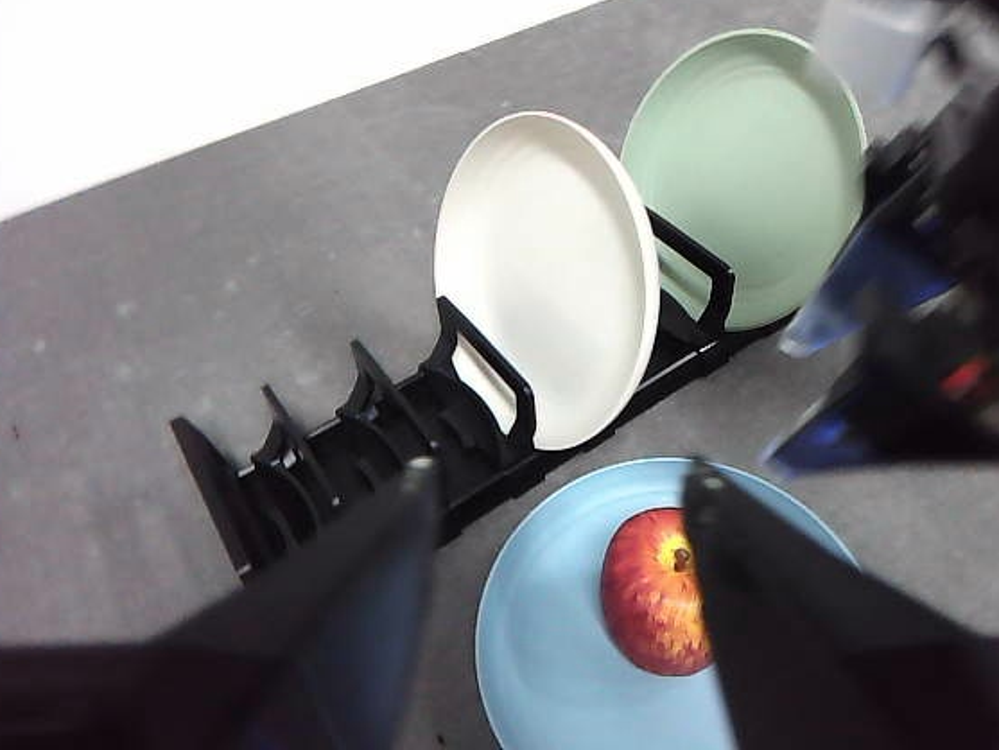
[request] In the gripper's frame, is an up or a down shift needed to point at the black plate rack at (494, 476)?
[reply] Down.
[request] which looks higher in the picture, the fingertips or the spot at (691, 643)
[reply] The fingertips.
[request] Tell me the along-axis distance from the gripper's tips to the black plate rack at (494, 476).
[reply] Approximately 31.3cm.
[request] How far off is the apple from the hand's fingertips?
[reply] Approximately 27.0cm.
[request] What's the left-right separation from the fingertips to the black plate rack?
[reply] 4.0cm left.
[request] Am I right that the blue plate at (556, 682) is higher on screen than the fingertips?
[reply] No.
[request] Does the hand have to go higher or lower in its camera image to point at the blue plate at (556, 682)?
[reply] Down.
